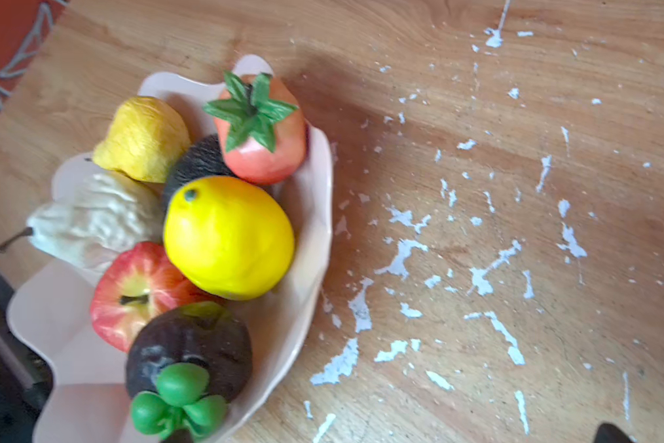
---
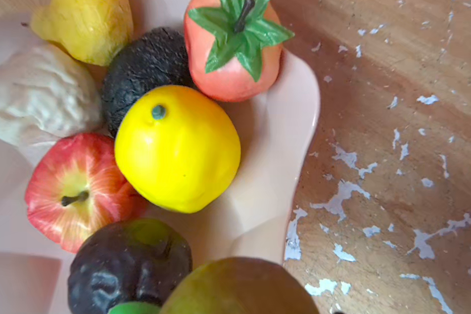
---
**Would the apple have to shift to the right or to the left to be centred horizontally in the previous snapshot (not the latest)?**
right

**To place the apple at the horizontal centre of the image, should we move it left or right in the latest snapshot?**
right

